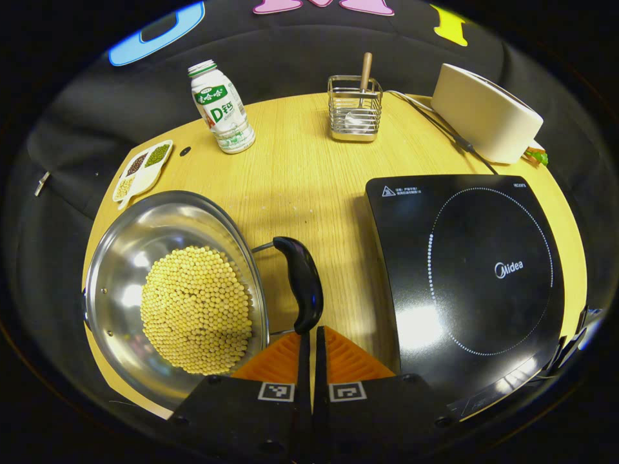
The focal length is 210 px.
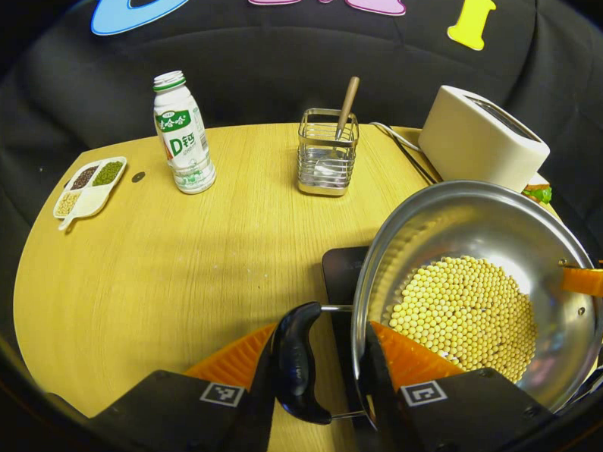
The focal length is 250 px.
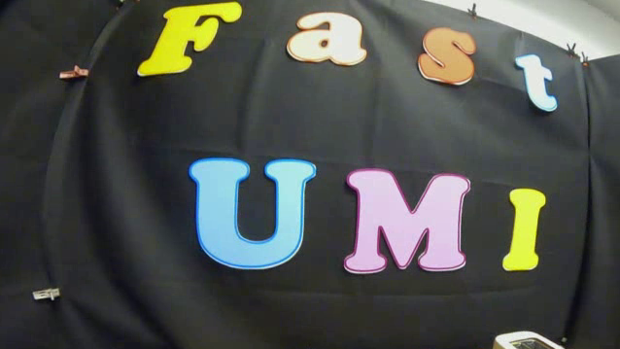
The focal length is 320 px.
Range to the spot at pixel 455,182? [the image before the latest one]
17.6 centimetres

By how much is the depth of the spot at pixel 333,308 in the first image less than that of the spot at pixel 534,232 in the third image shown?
60.8 centimetres

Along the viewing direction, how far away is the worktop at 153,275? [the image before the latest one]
25.9 centimetres

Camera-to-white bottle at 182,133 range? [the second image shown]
26.2 centimetres

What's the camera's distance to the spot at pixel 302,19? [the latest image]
90.5 centimetres

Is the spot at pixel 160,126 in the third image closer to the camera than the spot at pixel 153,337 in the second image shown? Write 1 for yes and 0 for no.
0

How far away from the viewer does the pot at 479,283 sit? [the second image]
19.0 centimetres

